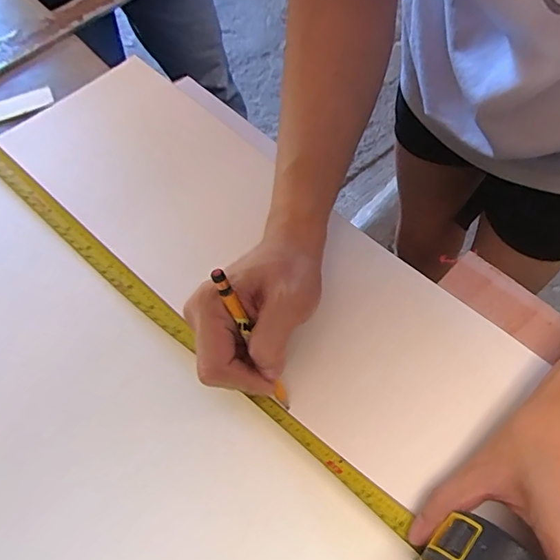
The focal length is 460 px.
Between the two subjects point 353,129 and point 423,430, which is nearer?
point 423,430

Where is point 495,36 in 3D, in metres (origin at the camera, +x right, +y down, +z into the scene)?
(0.172, -0.189, 0.354)

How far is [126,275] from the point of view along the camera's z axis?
0.385m

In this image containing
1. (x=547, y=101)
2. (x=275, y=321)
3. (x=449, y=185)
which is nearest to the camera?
(x=275, y=321)

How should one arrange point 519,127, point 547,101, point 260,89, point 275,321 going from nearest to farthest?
point 275,321
point 547,101
point 519,127
point 260,89

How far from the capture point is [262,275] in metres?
0.285

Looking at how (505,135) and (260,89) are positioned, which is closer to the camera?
(505,135)

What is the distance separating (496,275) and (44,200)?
0.371 metres

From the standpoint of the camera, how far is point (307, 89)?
1.133 feet

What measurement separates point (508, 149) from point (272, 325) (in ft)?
0.840

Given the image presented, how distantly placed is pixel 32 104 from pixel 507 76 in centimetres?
42.6

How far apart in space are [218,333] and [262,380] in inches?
1.66

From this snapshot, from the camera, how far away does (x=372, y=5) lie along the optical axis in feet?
1.154

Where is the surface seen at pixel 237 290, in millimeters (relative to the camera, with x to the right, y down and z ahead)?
(-21, 8, 279)

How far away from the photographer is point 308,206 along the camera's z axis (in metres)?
0.325

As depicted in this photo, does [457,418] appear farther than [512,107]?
No

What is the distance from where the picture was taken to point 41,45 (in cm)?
55.3

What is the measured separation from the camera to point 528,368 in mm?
301

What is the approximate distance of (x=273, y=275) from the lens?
28.5cm

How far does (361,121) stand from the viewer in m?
0.357

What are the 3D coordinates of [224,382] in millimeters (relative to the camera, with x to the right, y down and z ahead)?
(-28, 61, 273)

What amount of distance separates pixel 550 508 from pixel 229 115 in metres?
0.446

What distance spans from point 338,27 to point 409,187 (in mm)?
333
